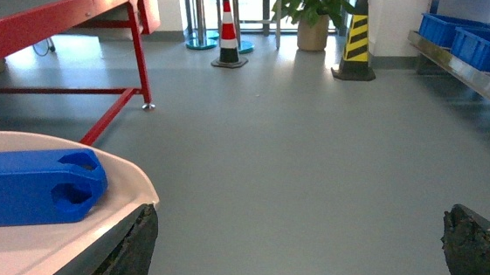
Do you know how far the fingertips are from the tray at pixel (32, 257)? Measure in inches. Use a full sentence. The separation between the fingertips and the tray at pixel (32, 257) measures 8.7 inches.
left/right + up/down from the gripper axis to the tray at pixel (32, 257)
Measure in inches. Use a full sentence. To line the gripper up with the tray at pixel (32, 257) in its own frame, it should move 6.6 inches left and 4.6 inches down.
